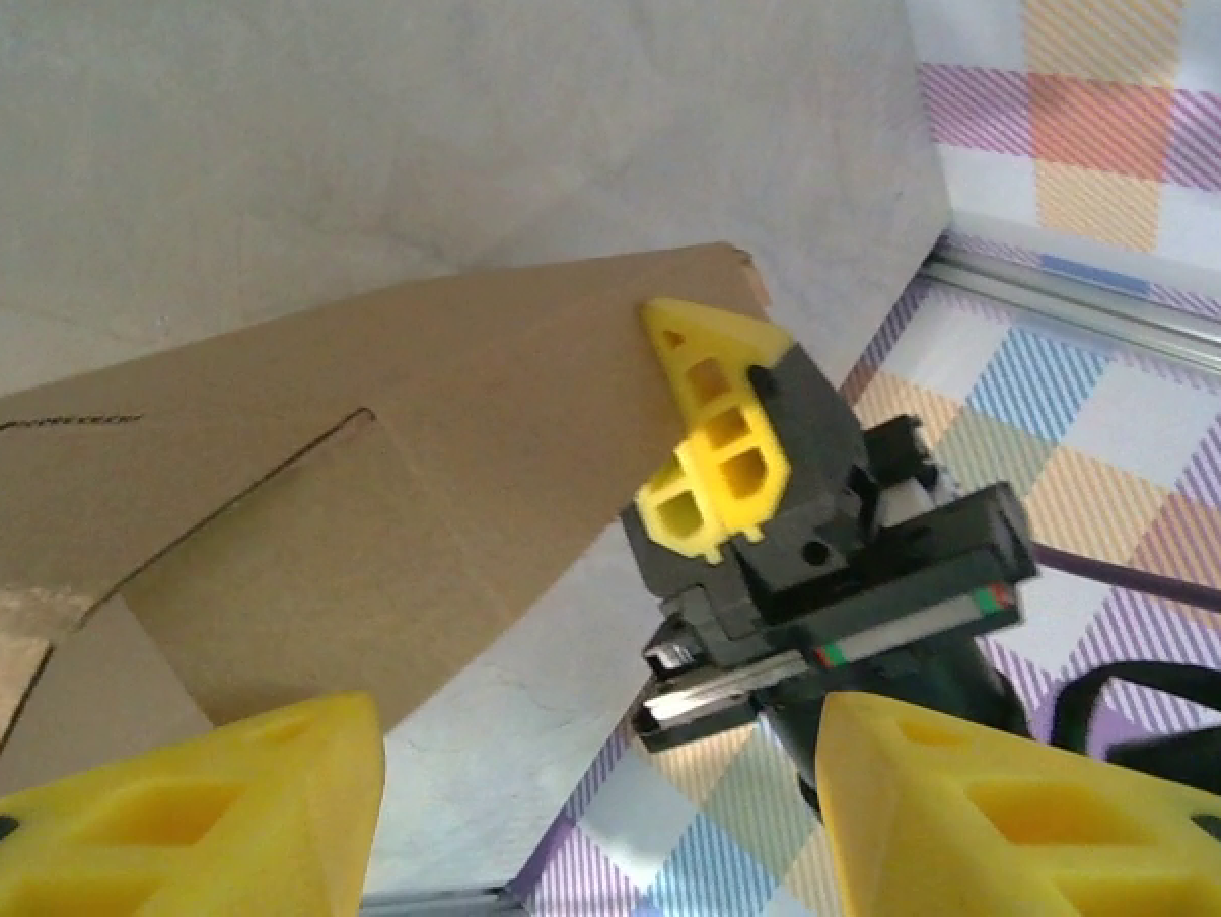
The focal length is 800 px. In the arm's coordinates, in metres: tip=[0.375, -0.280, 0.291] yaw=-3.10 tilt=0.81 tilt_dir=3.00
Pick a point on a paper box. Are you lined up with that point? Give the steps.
Paper box: at (244, 522)
Going straight down, the gripper lands at: (446, 606)
Gap right in the picture ≈ -0.016 m
Gap up in the picture ≈ 0.015 m
Picture right, in the arm's axes = (cos(yaw), sin(yaw)) = (cos(-3.10), sin(-3.10)) = (-0.999, -0.042)
Picture up, in the arm's axes = (-sin(yaw), cos(yaw)) = (0.042, -0.999)
Move = gap right * picture right + gap up * picture up = -0.016 * (-0.999, -0.042) + 0.015 * (0.042, -0.999) = (0.017, -0.014) m
New position = tip + move = (0.375, -0.280) + (0.017, -0.014) = (0.392, -0.294) m
Length of the move = sqrt(0.017^2 + (-0.014)^2) = 0.022 m
Lined up (within 0.02 m)? 0.022 >= 0.02, so no
